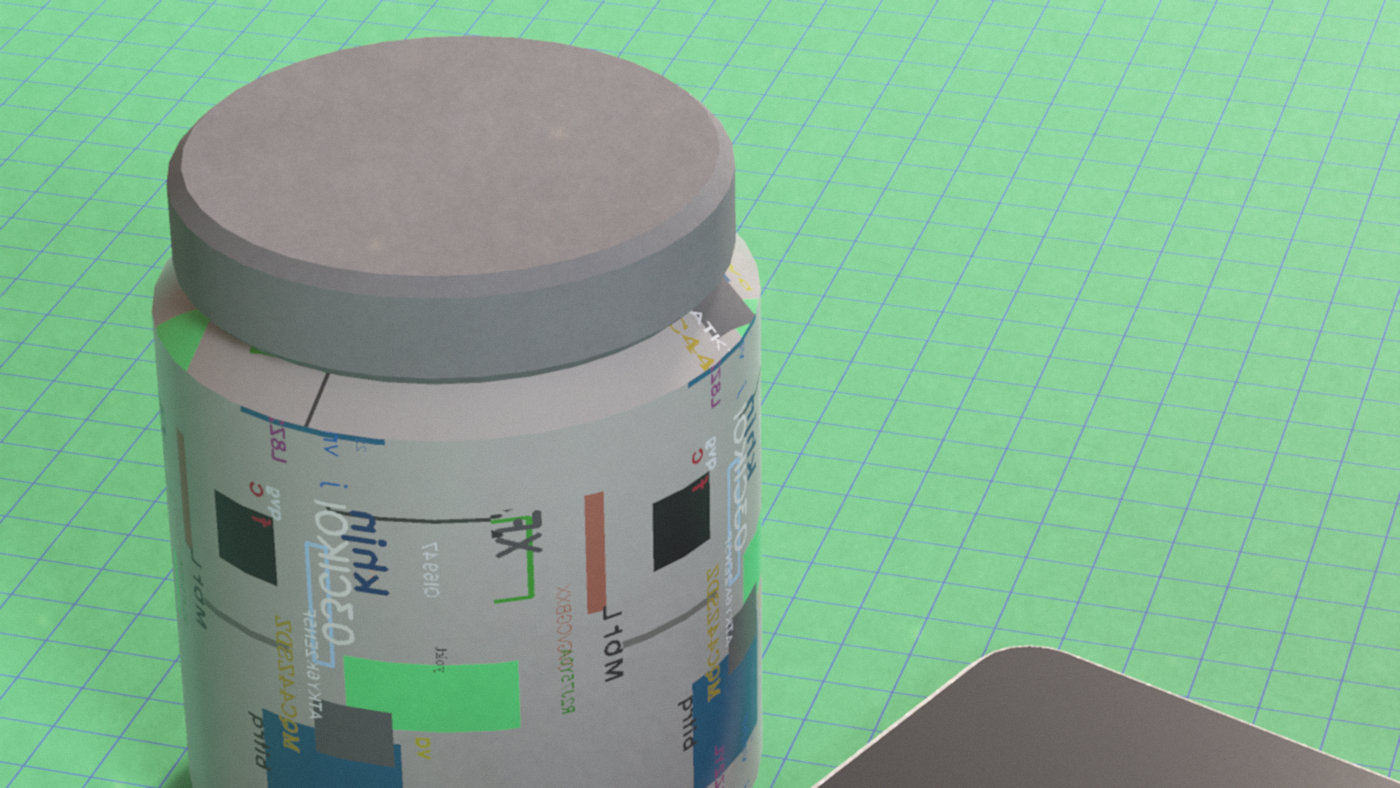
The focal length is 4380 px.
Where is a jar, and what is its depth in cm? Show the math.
Pixel: (462, 426)
Endpoints: (160, 411), (760, 411)
Apparent span = 760 − 160 = 600 px
True span ≈ 7.7 cm
Distance = focal length × true span ÷ apparent span = 4380 × 7.7 ÷ 600 = 56.2 cm
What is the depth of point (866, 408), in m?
0.693
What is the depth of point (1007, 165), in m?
0.767
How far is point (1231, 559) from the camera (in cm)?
65.3
